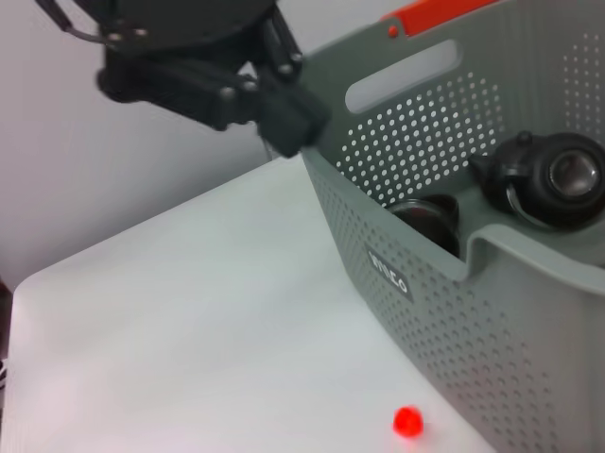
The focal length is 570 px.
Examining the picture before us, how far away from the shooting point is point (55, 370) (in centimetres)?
54.1

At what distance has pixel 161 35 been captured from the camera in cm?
30.0

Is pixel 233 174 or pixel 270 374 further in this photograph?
pixel 233 174

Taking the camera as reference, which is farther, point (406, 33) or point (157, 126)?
point (157, 126)

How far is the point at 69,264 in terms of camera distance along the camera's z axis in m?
0.71

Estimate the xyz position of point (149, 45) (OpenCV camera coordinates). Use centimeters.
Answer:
(-8.1, -9.5, 29.6)

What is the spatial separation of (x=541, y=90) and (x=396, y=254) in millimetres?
294

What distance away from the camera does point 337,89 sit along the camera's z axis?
1.551 ft

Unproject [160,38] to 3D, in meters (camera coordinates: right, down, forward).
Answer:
(-0.077, -0.099, 0.299)

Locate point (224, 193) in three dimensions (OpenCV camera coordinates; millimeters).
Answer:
(-108, -46, 737)

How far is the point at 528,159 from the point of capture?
0.47 m

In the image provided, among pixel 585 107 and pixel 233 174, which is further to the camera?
pixel 233 174

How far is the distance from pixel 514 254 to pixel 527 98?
1.249 ft

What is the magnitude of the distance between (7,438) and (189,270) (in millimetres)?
223

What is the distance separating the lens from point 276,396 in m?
0.43

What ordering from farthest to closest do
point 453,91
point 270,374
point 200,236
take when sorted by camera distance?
point 200,236
point 453,91
point 270,374

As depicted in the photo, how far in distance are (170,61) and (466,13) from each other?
29.4cm

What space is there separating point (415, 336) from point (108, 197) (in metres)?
0.52

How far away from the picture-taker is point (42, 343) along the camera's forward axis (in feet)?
1.92

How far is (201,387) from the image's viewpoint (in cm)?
46.1

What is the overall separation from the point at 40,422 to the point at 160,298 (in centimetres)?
15.4

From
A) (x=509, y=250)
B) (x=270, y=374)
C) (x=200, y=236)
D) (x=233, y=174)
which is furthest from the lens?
(x=233, y=174)

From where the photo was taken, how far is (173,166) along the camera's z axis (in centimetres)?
75.8
